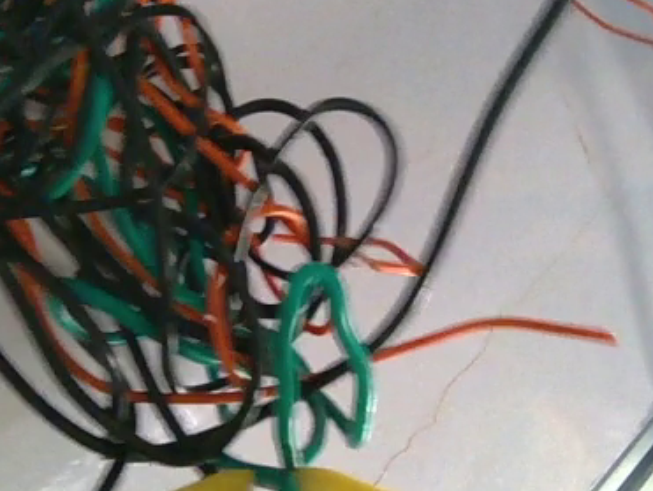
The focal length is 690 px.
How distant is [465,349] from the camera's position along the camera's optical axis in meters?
0.224

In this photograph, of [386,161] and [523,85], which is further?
[523,85]

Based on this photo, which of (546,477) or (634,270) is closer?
(546,477)

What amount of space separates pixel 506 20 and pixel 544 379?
12.5cm

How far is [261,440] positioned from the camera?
6.75 inches

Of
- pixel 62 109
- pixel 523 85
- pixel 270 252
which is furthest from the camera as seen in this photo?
pixel 523 85

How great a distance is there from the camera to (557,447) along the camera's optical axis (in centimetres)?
25.5

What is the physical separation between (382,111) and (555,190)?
0.089 m

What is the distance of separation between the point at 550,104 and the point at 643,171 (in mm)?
70

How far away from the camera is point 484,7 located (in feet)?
0.774

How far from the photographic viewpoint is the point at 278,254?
0.175 meters

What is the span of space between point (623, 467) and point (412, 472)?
0.403 feet

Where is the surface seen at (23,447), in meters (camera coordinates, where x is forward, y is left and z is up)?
(0.134, 0.061, -0.041)

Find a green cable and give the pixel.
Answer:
(291, 403)

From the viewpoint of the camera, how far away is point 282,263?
0.176 meters

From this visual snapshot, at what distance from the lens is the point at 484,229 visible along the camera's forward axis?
0.760 feet

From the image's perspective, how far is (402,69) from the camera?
209 mm

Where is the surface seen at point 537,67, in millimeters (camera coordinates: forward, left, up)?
(254, -75, 63)
